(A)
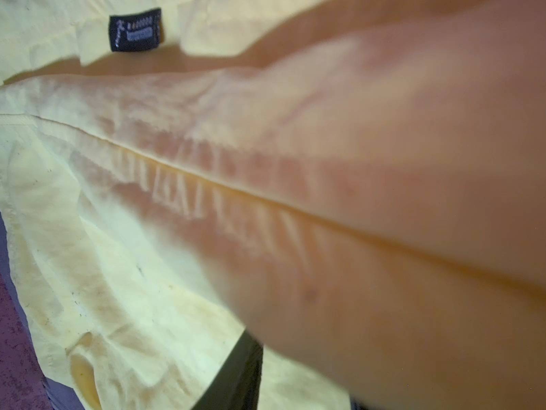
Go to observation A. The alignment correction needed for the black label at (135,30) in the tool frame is 80mm left and 107mm up.
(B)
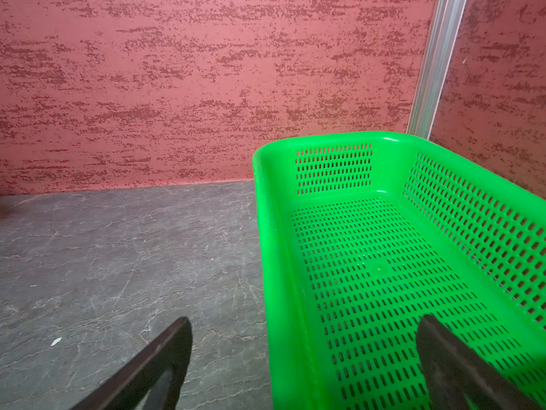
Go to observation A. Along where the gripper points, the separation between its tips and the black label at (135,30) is 75mm.
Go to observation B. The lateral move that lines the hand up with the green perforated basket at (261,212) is 33mm left.
